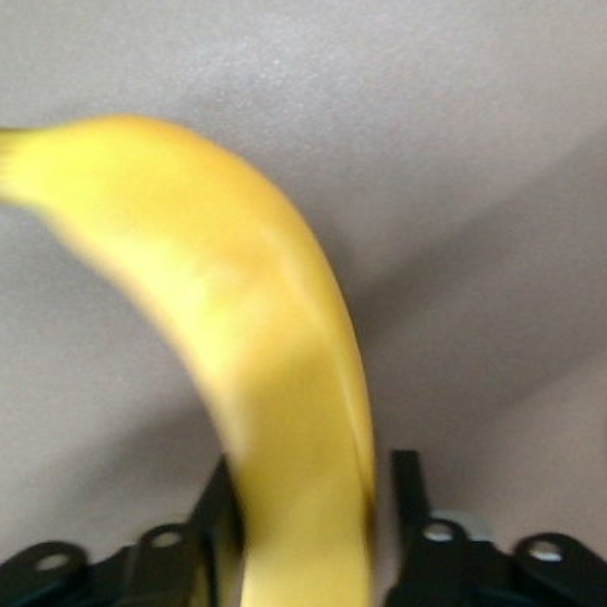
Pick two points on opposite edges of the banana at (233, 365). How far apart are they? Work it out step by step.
Real size: about 12.6 cm
Edge pixels: (67, 124), (371, 566)
Size in the image = sqrt((371 - 67)^2 + (566 - 124)^2) = 536 px
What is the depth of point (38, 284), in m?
0.163
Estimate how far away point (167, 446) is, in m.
0.175
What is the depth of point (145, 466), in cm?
17.5
